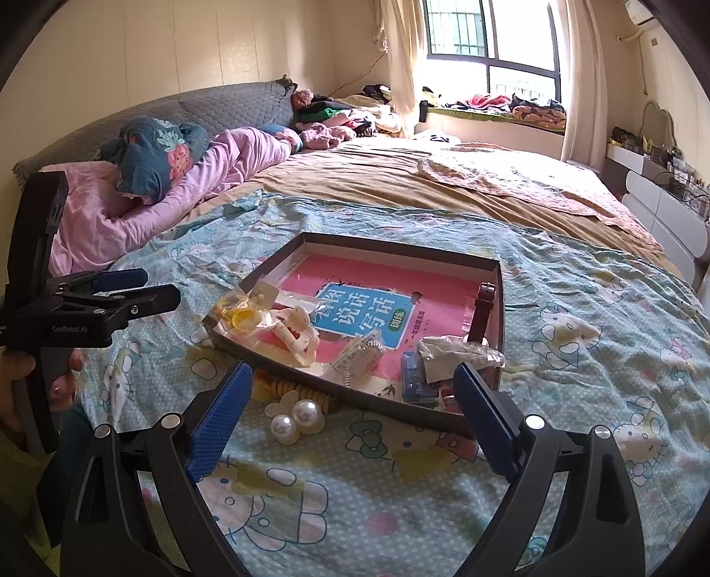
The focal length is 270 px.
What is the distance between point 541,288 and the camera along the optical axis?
0.31m

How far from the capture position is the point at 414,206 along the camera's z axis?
1.967 ft

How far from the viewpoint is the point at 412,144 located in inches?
51.96

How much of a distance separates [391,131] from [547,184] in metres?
1.78

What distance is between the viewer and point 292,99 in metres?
1.83

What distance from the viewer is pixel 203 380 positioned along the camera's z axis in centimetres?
25.0

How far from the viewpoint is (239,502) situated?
14.9cm

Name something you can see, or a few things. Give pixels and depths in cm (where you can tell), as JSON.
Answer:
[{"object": "shallow dark box", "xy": [391, 247], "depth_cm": 38.0}, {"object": "yellow coil hair tie", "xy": [302, 393]}, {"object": "window", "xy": [488, 45]}, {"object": "cream hair clip", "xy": [300, 333], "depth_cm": 26.7}, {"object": "brown watch strap", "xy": [482, 311], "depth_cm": 22.1}]

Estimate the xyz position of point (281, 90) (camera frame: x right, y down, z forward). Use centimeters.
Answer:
(-57.9, -165.4, 173.4)

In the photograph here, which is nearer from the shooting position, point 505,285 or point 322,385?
point 322,385

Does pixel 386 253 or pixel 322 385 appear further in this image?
pixel 386 253

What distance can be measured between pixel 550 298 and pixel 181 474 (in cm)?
39.1

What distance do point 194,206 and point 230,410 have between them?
0.93 m

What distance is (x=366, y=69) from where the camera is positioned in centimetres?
215.6

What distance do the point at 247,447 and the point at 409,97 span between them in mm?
2766

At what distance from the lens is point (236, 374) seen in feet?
0.32

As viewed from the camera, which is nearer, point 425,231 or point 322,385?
point 322,385

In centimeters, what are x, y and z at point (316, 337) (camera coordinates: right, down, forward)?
(-3.6, 4.7, 27.6)
